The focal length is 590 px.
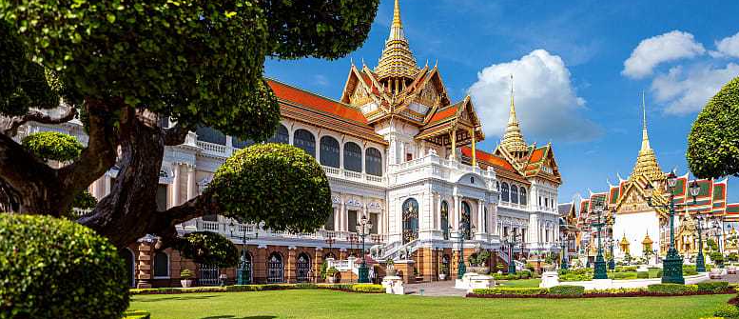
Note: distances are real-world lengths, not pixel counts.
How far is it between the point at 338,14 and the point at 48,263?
13.3ft

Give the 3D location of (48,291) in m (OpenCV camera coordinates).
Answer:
(-2.27, 0.93, 4.21)

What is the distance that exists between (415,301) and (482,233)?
23.6 m

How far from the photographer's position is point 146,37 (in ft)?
14.6

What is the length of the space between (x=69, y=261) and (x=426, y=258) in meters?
34.9

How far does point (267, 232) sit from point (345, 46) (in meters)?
27.7

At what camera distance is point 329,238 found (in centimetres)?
3559

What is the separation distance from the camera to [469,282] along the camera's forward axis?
1065 inches

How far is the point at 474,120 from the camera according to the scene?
152 feet

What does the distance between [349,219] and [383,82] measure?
529 inches

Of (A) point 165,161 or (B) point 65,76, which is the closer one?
(B) point 65,76

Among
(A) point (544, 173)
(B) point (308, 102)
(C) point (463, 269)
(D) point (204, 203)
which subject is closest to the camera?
(D) point (204, 203)

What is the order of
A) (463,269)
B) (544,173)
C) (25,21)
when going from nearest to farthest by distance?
(25,21) → (463,269) → (544,173)

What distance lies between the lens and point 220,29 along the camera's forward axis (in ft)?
15.5

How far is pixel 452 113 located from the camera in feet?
145

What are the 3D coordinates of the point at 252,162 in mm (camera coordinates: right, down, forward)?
(-1495, 36, 7539)

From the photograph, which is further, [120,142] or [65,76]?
[120,142]

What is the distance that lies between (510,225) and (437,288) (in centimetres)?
2817

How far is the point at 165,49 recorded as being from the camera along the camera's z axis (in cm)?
454

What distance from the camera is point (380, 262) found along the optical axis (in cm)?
3620

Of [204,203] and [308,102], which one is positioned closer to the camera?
[204,203]

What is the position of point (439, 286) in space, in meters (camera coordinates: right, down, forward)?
(3.88, 6.96, 32.14)

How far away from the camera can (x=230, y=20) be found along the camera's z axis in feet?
15.7
